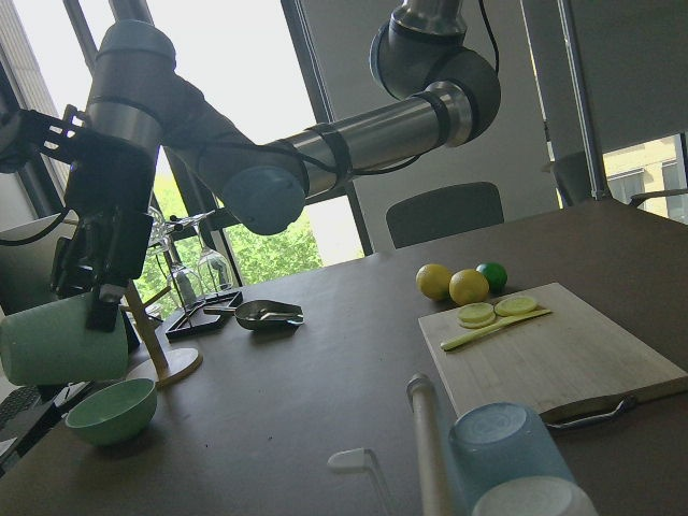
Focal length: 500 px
**Question:** please estimate depth for the spot at column 397, row 424
A. 26.0cm
B. 60.1cm
C. 39.5cm
D. 91.4cm
**Answer:** B.

**Question:** Can you tell how far the spot at column 141, row 256 is from the camera?
A. 23.7cm
B. 51.0cm
**Answer:** B.

**Question:** Is it the case that the spot at column 232, row 344 lies farther from the camera than the spot at column 471, row 364?
A. Yes
B. No
**Answer:** A.

**Question:** In the actual world, the spot at column 475, row 92 is how far from the spot at column 170, row 47?
A. 19.8cm
B. 38.0cm
C. 139.3cm
D. 72.8cm
**Answer:** B.

